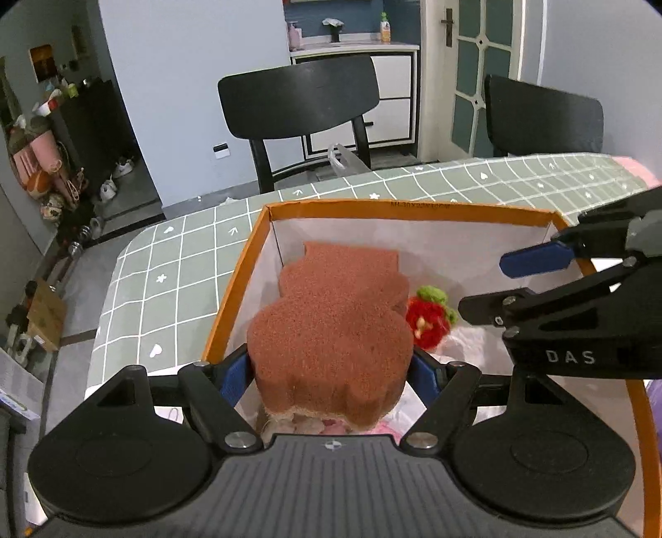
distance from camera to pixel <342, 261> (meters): 0.164
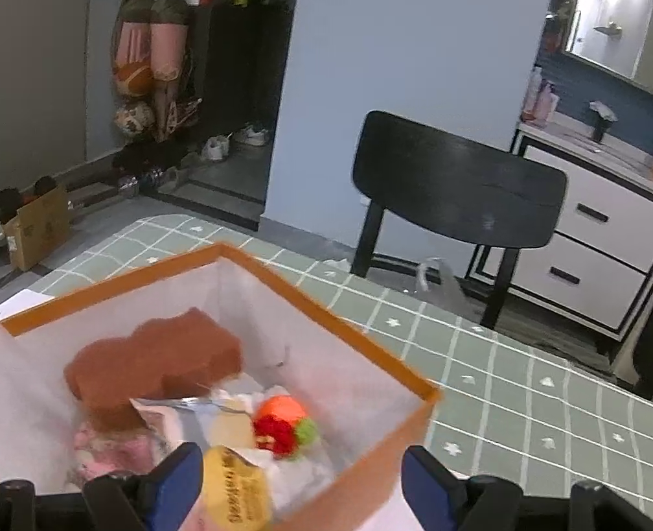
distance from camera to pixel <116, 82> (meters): 2.286
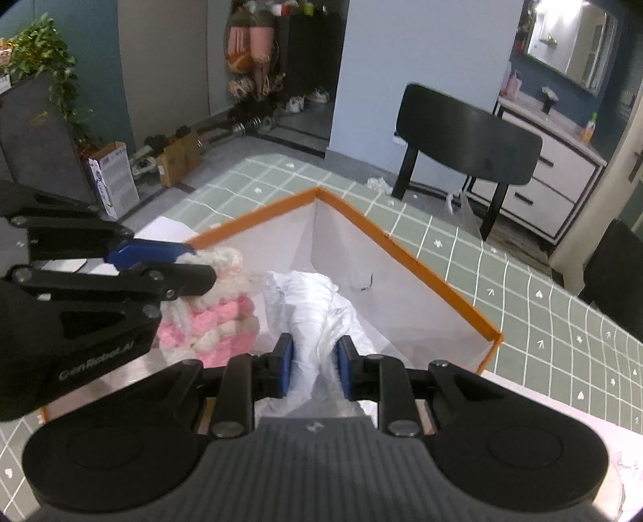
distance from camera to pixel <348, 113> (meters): 1.659
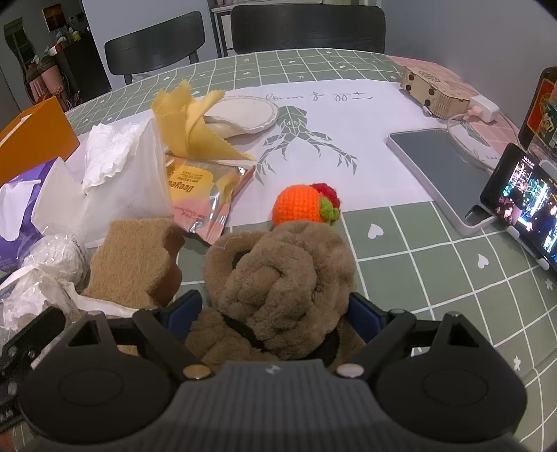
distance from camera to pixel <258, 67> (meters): 0.427
